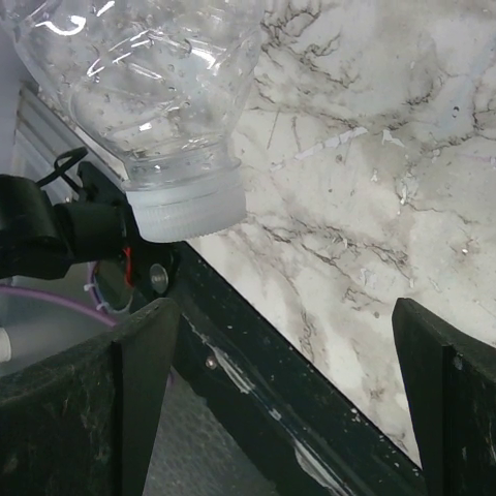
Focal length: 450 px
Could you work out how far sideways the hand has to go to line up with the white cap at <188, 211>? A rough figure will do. Left: 2 cm.
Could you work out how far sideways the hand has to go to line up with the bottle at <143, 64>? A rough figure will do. Left: 3 cm.
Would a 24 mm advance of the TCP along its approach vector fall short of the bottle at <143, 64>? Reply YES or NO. NO.
